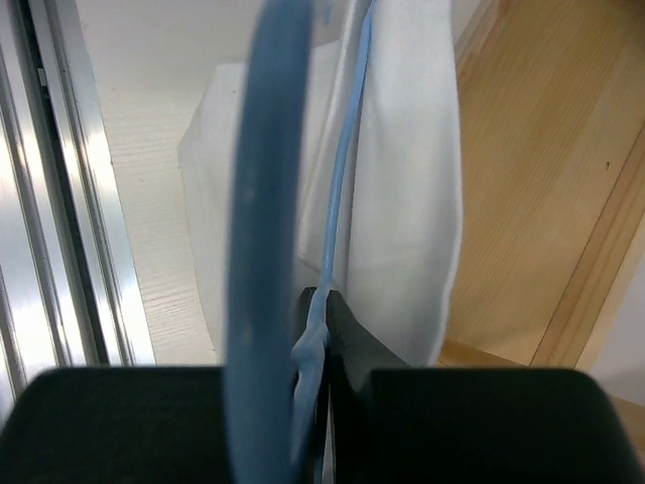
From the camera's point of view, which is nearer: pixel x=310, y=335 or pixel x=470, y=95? Pixel x=310, y=335.
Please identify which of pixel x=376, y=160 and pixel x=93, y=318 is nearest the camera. Pixel x=376, y=160.
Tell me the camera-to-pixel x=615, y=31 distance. Roughly 41.2 cm.
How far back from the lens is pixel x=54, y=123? Roughly 28.6 cm.
